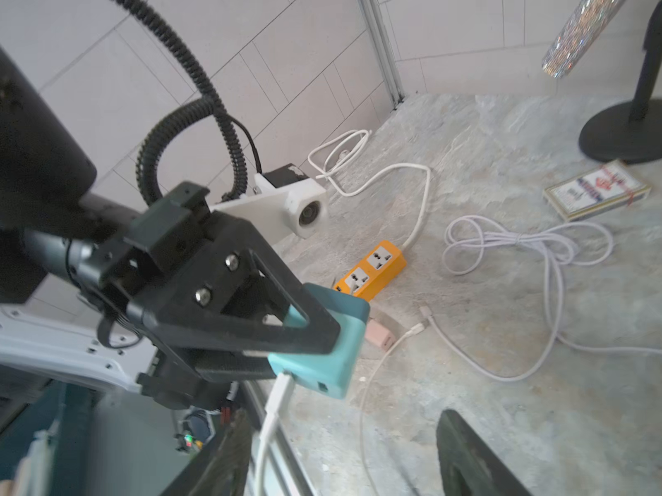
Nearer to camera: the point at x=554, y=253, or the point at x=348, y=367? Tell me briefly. The point at x=348, y=367 is nearer.
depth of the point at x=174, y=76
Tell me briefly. About 0.572 metres.
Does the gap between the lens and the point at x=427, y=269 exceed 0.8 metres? no
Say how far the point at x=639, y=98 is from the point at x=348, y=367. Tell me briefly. ~0.507 metres
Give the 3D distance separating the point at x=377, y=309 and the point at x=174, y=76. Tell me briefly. roughly 0.567 metres
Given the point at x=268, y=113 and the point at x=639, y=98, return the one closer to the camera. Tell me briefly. the point at x=639, y=98
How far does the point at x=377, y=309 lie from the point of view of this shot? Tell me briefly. Somewhere near 0.437 metres.
